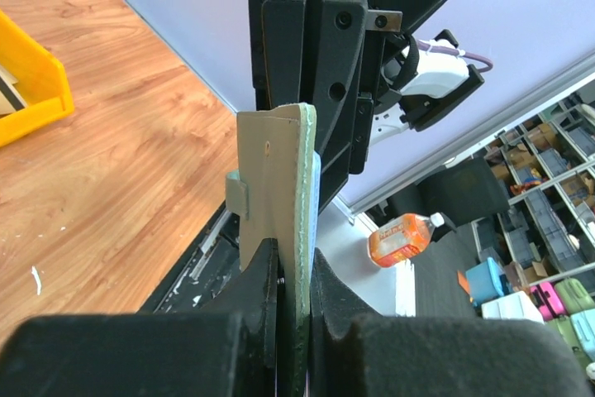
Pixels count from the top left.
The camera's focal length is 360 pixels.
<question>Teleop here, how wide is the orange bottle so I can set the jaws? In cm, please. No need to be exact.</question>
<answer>About 10 centimetres</answer>
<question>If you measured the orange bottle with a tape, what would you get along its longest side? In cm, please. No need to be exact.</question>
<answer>About 21 centimetres</answer>
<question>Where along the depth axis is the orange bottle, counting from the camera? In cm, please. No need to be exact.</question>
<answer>About 90 centimetres</answer>
